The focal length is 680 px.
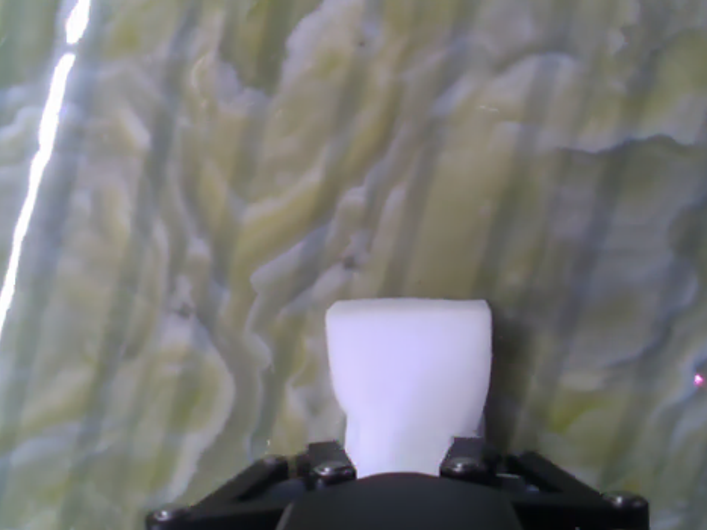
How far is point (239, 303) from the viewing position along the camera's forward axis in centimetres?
32.4

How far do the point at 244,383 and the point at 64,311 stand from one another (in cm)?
9.2

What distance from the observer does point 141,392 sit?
0.336 meters

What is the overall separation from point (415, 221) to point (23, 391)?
8.12 inches

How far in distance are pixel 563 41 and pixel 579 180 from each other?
0.060m

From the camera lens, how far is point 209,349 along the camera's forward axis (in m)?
0.328

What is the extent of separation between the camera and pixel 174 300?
32.9 cm

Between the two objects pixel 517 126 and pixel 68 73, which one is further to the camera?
pixel 68 73

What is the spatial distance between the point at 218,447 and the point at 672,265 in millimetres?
225

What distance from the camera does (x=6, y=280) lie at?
0.340 metres

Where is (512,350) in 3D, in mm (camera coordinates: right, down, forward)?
(72, 39, 306)

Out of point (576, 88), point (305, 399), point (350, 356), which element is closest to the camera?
point (350, 356)

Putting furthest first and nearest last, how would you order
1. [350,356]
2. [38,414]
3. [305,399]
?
[38,414]
[305,399]
[350,356]

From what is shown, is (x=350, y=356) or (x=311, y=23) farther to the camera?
(x=311, y=23)

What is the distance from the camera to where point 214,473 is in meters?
0.335

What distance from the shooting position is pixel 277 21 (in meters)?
0.307

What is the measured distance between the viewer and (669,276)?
29.1cm

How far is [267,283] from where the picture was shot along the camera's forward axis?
0.321m

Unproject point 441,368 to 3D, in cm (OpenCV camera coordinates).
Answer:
(3.2, 3.8, 25.1)

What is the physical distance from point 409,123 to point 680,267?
0.442 feet

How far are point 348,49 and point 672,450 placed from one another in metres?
0.230

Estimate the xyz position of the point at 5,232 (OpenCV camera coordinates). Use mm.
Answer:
(-163, -15, 338)

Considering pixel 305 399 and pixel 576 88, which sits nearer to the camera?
pixel 576 88
